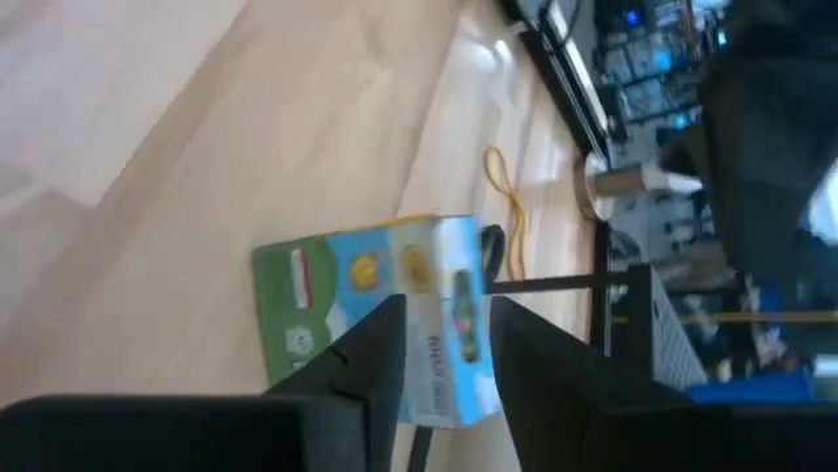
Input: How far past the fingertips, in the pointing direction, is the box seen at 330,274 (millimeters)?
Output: 50 millimeters
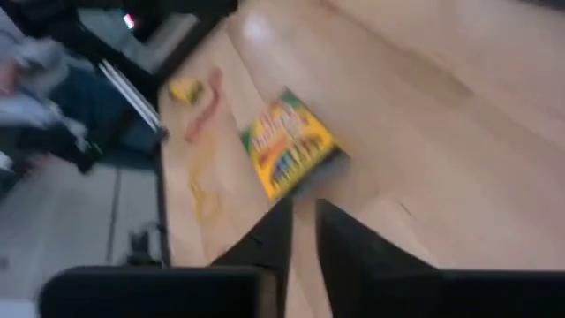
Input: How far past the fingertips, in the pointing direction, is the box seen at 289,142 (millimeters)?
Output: 151 millimeters
